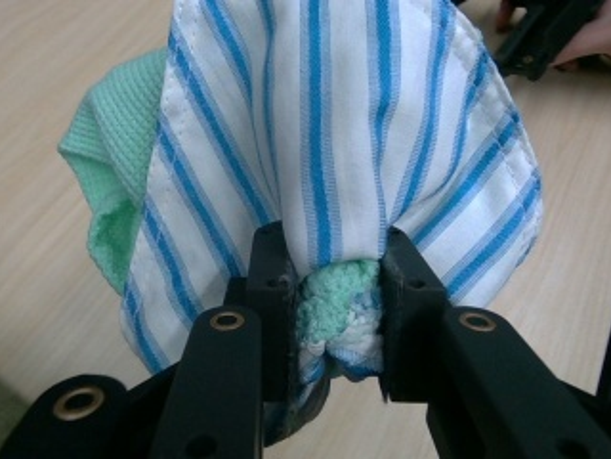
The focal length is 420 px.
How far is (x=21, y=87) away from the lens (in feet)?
1.047

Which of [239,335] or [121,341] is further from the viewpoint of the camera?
[121,341]

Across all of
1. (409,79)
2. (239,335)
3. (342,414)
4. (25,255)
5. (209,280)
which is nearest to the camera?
(239,335)

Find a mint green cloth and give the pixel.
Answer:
(109, 144)

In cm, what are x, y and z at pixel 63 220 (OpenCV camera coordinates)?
(-16.6, -0.6, 27.7)

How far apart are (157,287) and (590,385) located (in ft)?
0.920

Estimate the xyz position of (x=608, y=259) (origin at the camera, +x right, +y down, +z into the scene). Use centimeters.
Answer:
(21.6, 2.1, 30.2)

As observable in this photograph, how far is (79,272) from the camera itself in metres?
0.264

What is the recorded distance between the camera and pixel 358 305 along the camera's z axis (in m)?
0.086

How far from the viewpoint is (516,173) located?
0.354ft

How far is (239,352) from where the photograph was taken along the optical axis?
0.207 feet

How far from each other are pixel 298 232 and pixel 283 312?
18mm

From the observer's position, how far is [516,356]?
63 millimetres

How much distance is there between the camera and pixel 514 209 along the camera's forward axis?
0.106m

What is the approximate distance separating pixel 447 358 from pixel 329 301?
0.084 ft

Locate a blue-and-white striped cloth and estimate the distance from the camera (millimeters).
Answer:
(335,123), 86 millimeters

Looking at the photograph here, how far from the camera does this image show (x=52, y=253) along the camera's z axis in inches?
10.52

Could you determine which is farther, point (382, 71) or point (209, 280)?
point (209, 280)
